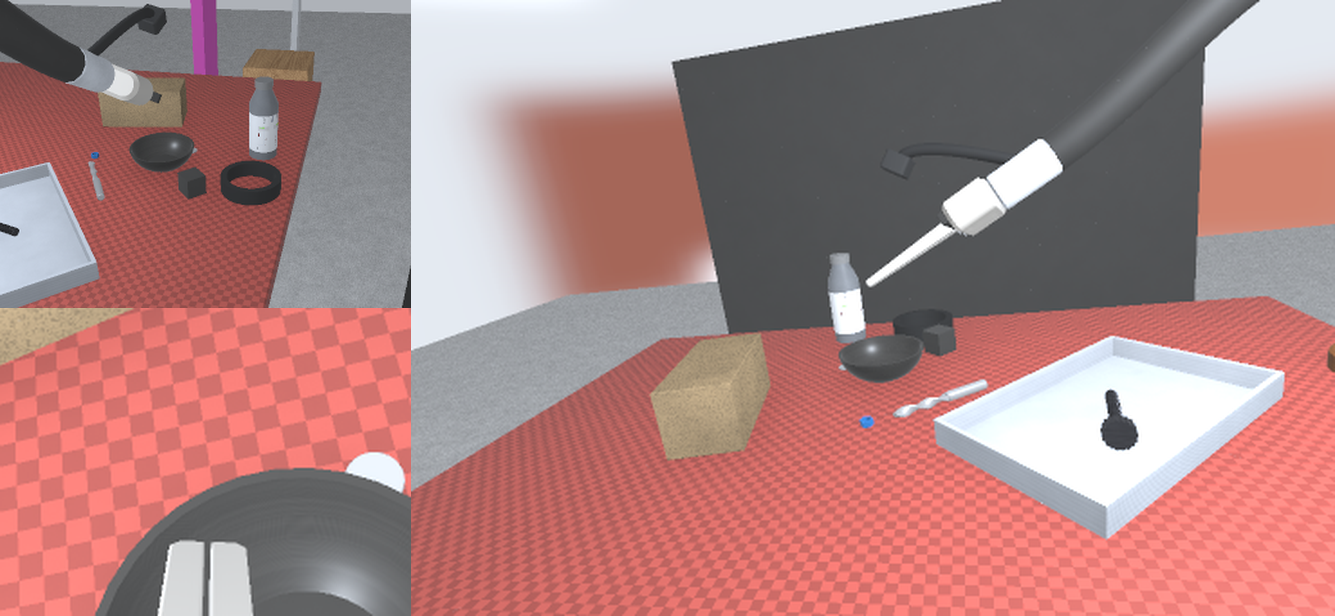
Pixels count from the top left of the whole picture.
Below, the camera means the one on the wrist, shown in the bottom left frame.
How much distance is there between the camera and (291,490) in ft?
0.768

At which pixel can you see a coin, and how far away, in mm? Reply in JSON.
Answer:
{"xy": [378, 470], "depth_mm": 261}

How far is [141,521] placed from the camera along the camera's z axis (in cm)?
27.4

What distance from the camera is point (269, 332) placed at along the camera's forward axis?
0.292m

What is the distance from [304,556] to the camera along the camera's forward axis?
0.247 metres

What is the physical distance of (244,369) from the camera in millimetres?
288
